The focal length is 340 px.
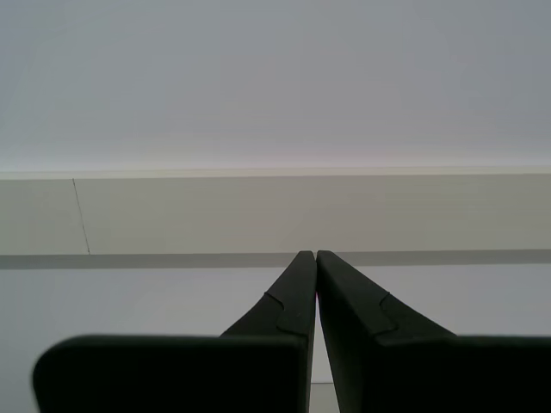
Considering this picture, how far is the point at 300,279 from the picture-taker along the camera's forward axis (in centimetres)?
7.9

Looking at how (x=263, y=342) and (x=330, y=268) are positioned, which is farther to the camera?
(x=330, y=268)

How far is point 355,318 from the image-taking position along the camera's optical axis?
0.208 ft

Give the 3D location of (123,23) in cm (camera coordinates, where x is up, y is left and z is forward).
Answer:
(21.7, 18.1, 39.3)

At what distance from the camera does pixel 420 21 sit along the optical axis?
0.391 meters

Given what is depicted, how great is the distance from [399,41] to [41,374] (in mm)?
453

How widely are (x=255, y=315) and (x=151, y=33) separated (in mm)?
427

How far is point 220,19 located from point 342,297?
40.6cm

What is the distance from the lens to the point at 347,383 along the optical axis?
0.232ft

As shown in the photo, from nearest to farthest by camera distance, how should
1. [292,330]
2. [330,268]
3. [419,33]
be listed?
1. [292,330]
2. [330,268]
3. [419,33]

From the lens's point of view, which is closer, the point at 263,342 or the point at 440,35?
the point at 263,342

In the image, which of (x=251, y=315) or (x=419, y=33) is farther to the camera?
(x=419, y=33)

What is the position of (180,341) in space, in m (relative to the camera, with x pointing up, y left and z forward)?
(-0.014, 0.010, 0.034)

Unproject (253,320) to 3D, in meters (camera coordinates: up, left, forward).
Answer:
(-0.021, 0.004, 0.061)

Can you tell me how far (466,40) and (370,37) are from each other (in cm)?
11.4

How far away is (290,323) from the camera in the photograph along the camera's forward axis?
0.059m

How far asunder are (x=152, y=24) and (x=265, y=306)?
427mm

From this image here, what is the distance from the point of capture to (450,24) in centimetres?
39.2

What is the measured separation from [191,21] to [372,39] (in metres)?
0.214

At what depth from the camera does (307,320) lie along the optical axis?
61 mm

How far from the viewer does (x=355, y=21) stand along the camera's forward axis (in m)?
0.391

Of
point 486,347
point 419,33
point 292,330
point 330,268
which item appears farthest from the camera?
point 419,33

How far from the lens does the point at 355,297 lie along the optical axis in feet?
0.229
